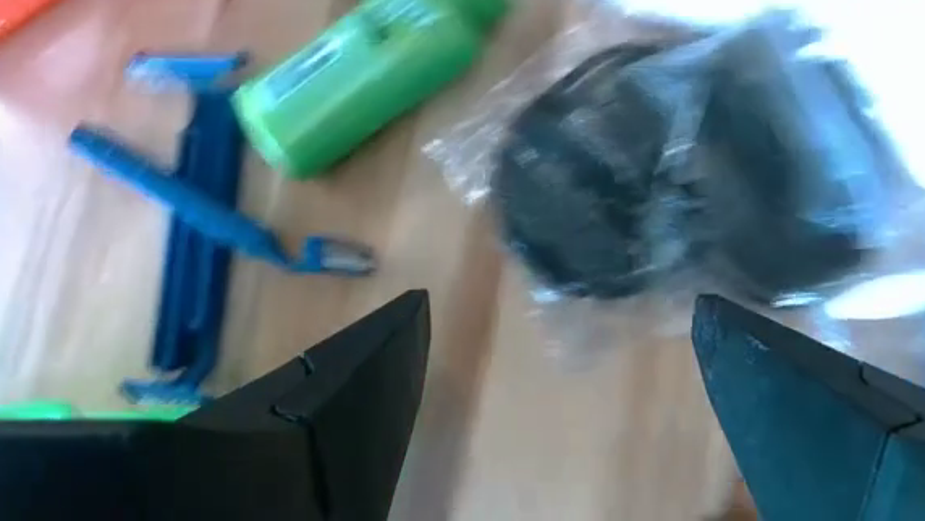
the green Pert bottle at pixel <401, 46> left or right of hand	Left
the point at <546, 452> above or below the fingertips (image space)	Below
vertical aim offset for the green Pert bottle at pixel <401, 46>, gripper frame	5 cm up
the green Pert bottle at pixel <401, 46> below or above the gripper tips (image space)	Above
